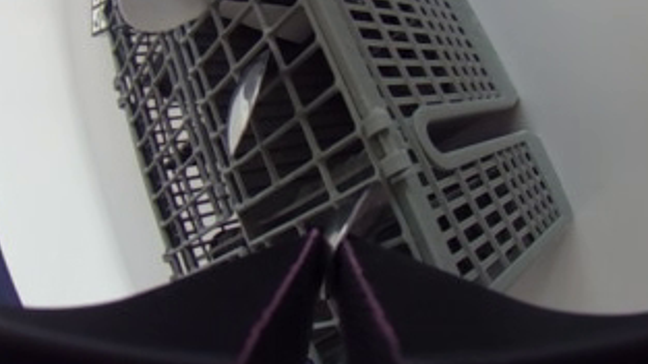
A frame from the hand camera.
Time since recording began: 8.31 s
Q1. Tell me how far into the scene pixel x=234, y=75 sits, measured from the camera. Use a full sentence.
A1. The photo places pixel x=234, y=75 at a depth of 6.2 in.

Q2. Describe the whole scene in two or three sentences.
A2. A grey plastic basket with grid-like openings, resembling a dishwasher cutlery basket, sits against a pale surface. A few shiny and white utensil-like items are in it. Two dark gripper fingers with pinkish-purple edges reach in from the bottom of the view.

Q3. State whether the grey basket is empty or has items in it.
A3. The basket has some items in it.

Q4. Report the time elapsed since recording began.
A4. 8.31 s

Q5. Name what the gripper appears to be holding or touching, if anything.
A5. A shiny, metallic utensil-like object

